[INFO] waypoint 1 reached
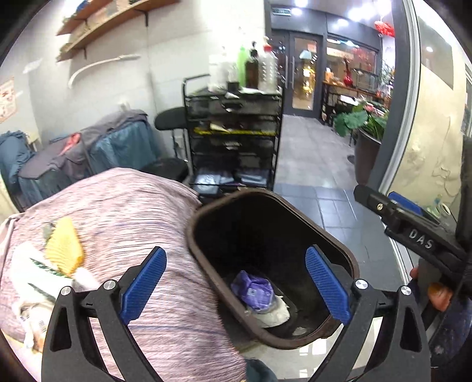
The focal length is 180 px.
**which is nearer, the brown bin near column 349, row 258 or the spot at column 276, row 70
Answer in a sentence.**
The brown bin near column 349, row 258 sits closer.

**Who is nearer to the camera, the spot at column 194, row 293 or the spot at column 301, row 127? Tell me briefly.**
The spot at column 194, row 293, it seems.

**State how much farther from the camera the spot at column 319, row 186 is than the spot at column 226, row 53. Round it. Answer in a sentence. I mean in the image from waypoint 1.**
The spot at column 319, row 186 is farther by 100cm.

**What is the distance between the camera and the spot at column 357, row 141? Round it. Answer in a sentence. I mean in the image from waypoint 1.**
The camera is 156cm from the spot at column 357, row 141.

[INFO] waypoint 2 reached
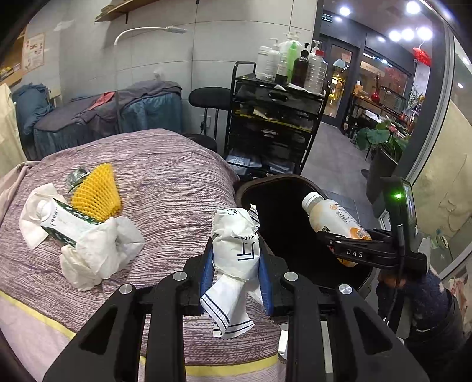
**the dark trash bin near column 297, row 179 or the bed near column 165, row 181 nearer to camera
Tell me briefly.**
Looks like the bed.

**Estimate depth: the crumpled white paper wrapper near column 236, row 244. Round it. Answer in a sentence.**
The camera is 10cm from the crumpled white paper wrapper near column 236, row 244.

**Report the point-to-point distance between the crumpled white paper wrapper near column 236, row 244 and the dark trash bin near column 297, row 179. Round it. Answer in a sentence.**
I'd say 35cm.

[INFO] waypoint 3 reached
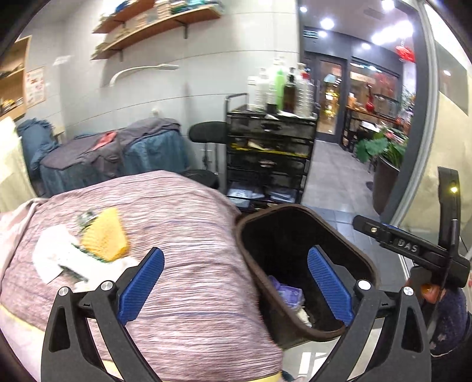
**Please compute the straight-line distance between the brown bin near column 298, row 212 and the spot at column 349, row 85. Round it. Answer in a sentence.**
That's roughly 417cm.

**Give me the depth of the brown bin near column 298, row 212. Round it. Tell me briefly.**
Roughly 42cm from the viewpoint.

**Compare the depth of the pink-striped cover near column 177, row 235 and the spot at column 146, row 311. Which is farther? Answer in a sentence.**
The pink-striped cover near column 177, row 235 is further away.

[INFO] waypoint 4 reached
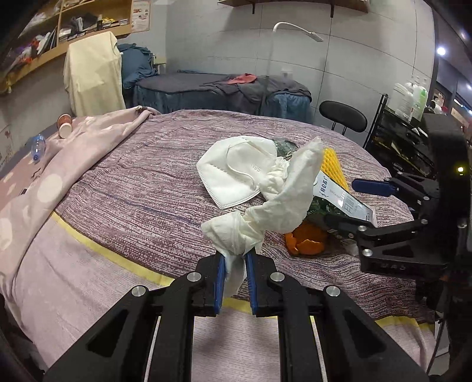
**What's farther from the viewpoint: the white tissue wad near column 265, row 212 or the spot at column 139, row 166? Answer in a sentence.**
The spot at column 139, row 166, it's more distant.

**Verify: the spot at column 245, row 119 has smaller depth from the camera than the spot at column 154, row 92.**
yes

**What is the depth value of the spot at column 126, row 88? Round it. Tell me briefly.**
Estimated at 138cm.

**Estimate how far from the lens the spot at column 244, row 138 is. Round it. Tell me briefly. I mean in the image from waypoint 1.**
Somewhere near 65cm.

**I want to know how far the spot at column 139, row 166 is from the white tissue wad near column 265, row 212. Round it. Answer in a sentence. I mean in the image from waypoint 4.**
They're about 29cm apart.

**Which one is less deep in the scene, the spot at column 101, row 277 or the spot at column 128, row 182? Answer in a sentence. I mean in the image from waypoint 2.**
It looks like the spot at column 101, row 277 is nearer.

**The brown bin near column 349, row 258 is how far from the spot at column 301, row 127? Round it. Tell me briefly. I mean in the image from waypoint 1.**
Approximately 334cm.

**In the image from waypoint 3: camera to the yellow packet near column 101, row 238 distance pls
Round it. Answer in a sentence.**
I'd say 25cm.

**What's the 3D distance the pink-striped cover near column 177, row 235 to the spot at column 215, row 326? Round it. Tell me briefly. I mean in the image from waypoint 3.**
Around 15cm, point to point.

